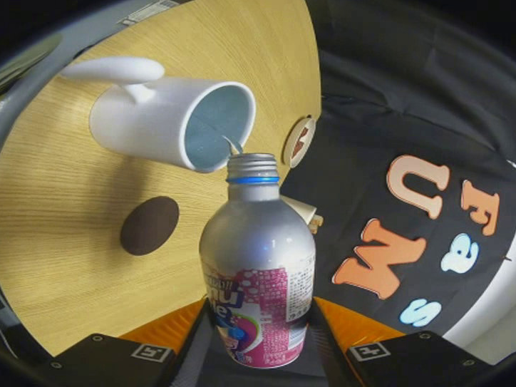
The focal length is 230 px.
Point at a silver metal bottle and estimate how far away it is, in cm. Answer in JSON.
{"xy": [259, 260], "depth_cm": 10.7}
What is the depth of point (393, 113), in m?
0.80
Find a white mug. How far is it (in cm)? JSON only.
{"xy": [170, 121], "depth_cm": 11.8}
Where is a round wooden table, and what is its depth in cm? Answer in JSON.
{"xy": [78, 253], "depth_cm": 16.6}
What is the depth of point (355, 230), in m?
0.82
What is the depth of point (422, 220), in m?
0.76
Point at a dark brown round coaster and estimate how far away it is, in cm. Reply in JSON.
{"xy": [149, 225], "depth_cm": 26.0}
